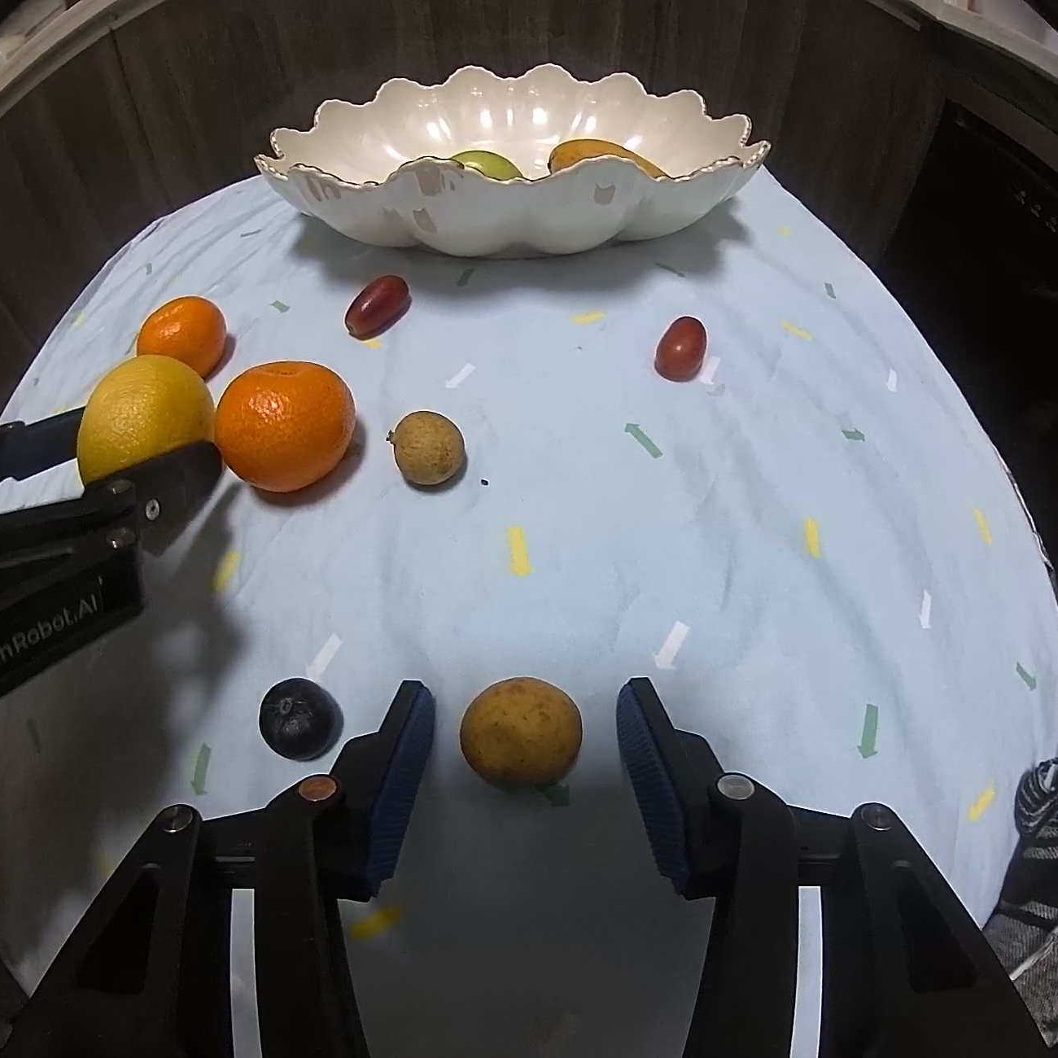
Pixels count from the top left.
distance from camera to the light blue patterned cloth? Round it. Reply in plain English.
Estimated at 14 cm.

What is the Euclidean distance between the small tan round fruit at (518, 736) and the light blue patterned cloth at (822, 556)? Round it. Reply in plain English.
Around 11 cm.

Hey, how wide's the small tan round fruit at (518, 736)? Round it. Reply in plain English.
3 cm

What's nearer the camera in this picture, the small tan round fruit at (518, 736) or the white bowl? Reply in plain English.
The small tan round fruit is closer to the camera.

